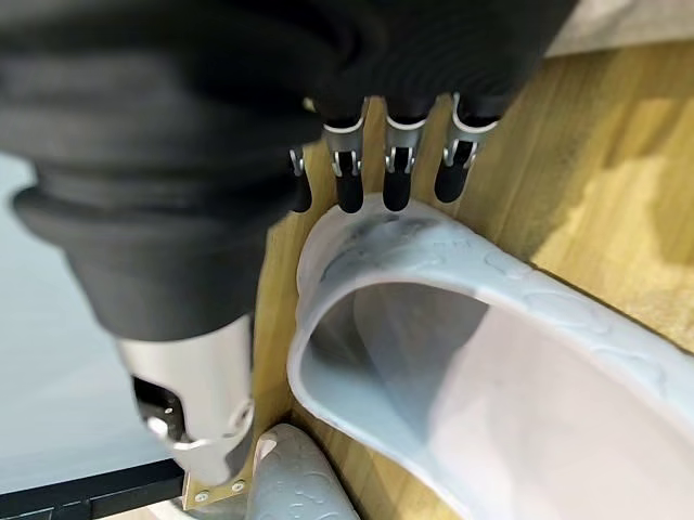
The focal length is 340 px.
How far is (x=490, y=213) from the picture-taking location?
18.1 centimetres

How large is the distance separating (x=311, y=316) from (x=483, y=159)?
125 mm

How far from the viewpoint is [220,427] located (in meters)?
0.073

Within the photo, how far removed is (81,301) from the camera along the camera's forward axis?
22.3 centimetres

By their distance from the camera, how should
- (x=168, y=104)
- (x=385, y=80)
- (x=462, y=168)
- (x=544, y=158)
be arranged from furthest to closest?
(x=544, y=158) → (x=462, y=168) → (x=385, y=80) → (x=168, y=104)

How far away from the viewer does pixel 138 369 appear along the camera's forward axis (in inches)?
2.40

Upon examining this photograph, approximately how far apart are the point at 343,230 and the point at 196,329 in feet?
0.425

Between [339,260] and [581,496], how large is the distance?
146 mm

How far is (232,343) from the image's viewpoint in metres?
0.065

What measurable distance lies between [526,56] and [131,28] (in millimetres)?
69

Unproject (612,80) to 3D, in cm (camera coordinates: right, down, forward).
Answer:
(11.1, -7.8, 13.5)

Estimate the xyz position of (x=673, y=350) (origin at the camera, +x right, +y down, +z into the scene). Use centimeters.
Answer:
(12.3, 2.7, 12.3)

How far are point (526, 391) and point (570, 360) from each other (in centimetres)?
2.5

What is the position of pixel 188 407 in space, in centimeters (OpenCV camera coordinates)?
(-2.8, 2.5, 6.7)

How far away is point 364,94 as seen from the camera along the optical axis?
0.067 m

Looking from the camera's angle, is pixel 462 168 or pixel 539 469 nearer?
pixel 462 168

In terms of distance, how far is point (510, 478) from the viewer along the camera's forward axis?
6.66 inches

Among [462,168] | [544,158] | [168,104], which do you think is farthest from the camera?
[544,158]

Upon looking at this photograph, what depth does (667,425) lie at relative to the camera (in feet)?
0.412

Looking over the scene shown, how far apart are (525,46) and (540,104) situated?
11.8 centimetres

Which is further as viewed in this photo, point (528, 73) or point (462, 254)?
point (462, 254)

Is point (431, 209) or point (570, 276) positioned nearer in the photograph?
point (570, 276)

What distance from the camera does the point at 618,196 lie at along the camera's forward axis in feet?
0.465
